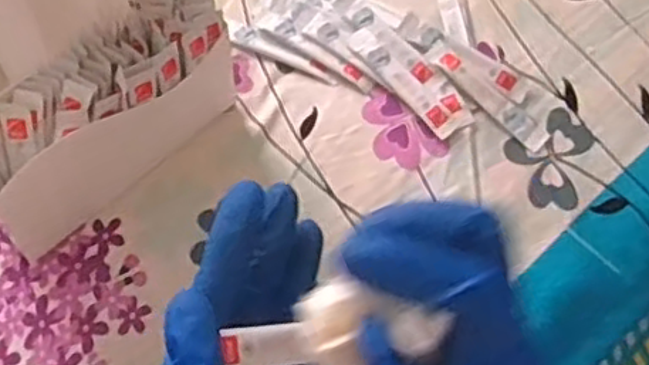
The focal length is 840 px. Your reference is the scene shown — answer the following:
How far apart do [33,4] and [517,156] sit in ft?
1.037

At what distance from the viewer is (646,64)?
0.580 metres

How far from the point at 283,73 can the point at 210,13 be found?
4.27 inches

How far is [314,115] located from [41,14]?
18.5cm

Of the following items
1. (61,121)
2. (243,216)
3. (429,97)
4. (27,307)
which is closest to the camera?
(243,216)

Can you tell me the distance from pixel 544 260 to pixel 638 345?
0.081 meters

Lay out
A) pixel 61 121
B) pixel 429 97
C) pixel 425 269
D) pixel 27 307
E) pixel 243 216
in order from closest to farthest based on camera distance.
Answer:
pixel 425 269 → pixel 243 216 → pixel 61 121 → pixel 27 307 → pixel 429 97

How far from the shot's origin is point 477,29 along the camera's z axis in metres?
0.594

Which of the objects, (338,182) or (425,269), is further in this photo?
(338,182)

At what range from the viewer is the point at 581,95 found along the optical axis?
572mm

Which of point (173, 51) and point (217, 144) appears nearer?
point (173, 51)

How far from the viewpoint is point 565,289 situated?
53.0 cm

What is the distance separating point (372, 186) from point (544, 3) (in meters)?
0.198

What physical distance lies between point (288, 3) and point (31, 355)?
11.30 inches

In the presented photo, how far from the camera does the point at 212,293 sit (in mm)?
330

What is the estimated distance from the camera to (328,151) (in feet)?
1.797

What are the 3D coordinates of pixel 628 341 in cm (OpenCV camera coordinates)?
(18.9, 9.8, 53.7)

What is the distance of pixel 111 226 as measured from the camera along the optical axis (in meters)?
0.510

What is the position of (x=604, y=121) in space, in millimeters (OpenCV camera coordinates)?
(188, -42, 564)

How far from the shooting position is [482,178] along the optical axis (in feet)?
1.791

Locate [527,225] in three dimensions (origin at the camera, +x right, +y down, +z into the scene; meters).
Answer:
(0.128, 0.026, 0.537)

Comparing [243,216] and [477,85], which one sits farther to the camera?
[477,85]

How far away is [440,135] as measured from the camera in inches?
21.71
